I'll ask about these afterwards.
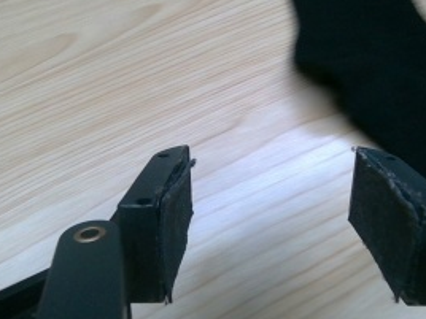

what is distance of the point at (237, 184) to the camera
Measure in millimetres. Roughly 140 millimeters from the viewpoint.
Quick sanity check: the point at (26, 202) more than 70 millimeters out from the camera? Yes.
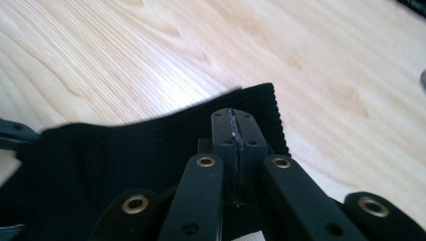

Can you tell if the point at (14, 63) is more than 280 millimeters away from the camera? No.
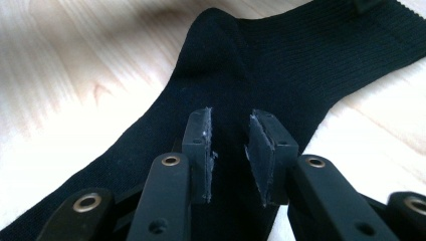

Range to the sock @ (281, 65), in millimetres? About 131 millimeters.
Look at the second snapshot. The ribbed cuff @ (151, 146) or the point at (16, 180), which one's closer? The nearer one is the point at (16, 180).
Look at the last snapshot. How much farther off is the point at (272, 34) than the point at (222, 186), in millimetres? My estimate is 55 millimeters.
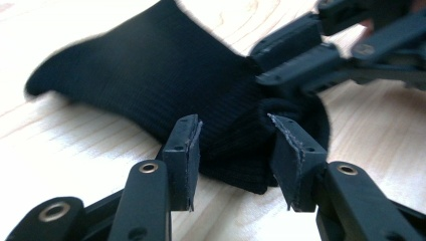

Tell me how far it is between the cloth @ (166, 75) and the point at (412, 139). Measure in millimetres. Around 171 millimeters, point to point.
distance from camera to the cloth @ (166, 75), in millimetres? It's about 106 millimeters away.
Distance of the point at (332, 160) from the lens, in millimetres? Approximately 133 millimeters.
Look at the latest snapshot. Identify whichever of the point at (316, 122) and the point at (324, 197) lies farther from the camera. The point at (316, 122) is further.
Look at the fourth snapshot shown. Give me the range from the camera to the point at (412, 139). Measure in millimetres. The camera is 151 millimeters from the point at (412, 139).
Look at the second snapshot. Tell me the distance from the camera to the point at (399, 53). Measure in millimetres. Depth: 221 millimeters.
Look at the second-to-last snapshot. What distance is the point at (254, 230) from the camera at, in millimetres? I'd say 84 millimeters.
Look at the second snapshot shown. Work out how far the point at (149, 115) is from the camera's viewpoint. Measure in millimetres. The camera is 155 millimeters from the point at (149, 115).
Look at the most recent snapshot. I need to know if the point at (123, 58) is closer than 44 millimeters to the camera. No.
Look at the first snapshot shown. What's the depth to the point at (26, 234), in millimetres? I'd estimate 134 millimeters.
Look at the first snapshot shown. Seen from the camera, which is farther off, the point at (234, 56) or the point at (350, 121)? The point at (234, 56) is more distant.
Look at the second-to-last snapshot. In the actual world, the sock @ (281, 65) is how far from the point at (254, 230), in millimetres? Somewhere around 93 millimeters.
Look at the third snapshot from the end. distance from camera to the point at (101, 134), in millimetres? Maybe 128 millimeters.
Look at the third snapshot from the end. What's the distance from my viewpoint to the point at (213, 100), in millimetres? Somewhere near 163 millimeters.
